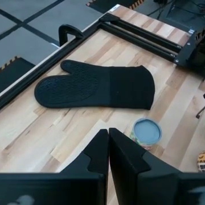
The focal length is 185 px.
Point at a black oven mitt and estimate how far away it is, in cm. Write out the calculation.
Position in the image: (94, 88)
Opposite edges: (37, 83), (154, 85)
Span in pixels = sqrt((154 - 37)^2 + (85 - 83)^2) = 117 px
True span ≈ 33.6 cm
Distance = focal length * true span / span in pixels = 185 * 33.6 / 117 = 53.1 cm
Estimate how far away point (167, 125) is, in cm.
48.6
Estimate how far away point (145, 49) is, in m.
0.650
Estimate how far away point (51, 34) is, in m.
2.107
